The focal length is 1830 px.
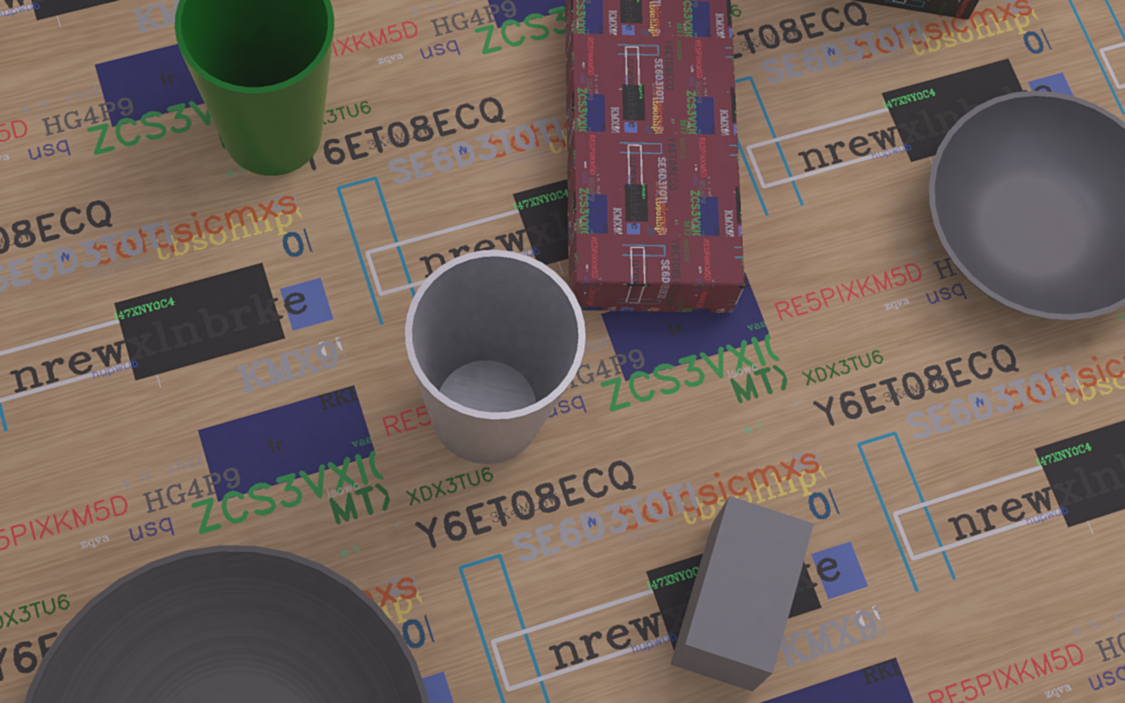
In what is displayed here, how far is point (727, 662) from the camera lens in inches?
33.25

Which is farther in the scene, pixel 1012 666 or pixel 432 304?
pixel 1012 666

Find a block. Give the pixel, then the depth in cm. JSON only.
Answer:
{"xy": [743, 594], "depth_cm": 84.8}

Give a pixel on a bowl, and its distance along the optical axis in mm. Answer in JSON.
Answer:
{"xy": [1035, 203], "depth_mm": 983}

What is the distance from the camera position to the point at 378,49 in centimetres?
98.8

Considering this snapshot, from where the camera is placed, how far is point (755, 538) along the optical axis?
0.857 m

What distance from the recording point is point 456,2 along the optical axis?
3.286 feet

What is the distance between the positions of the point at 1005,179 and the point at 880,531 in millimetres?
211

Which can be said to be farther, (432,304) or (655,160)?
(655,160)

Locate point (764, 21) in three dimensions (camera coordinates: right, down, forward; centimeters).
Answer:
(11.2, -18.3, 101.2)

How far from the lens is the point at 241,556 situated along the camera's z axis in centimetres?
84.6

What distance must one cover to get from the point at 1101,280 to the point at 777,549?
9.78 inches

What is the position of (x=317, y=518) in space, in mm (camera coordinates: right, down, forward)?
(-120, 82, 899)

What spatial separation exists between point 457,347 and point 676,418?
0.119 m

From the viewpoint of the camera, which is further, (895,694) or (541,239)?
(541,239)

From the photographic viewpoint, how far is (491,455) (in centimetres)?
89.2

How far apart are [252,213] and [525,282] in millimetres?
181

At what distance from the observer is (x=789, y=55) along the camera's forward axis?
1.006 meters

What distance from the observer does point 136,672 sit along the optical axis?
0.855m
